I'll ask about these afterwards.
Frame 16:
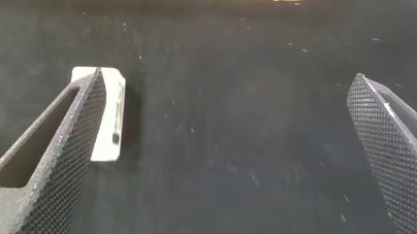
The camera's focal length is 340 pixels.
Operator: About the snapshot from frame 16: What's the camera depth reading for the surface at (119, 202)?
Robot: 0.318 m
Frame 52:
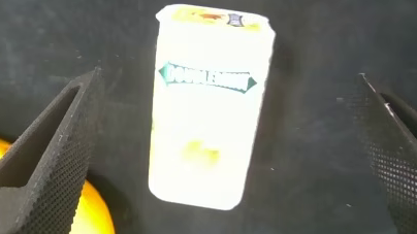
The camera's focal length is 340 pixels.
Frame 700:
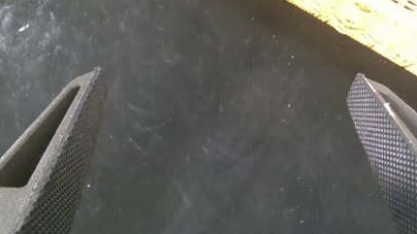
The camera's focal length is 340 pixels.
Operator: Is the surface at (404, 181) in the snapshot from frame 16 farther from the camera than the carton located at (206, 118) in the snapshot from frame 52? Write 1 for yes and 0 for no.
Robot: 0
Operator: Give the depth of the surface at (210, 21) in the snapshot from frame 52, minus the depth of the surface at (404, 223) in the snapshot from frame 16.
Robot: 0.023 m
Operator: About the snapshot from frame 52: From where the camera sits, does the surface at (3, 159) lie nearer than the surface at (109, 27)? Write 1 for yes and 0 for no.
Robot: 1
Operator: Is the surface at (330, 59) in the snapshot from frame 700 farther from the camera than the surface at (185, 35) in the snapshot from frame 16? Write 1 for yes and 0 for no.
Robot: 0
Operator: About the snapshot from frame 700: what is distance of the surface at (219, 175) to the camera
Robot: 0.276 m
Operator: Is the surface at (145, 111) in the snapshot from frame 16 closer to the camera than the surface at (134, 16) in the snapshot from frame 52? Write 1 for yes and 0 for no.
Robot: 0
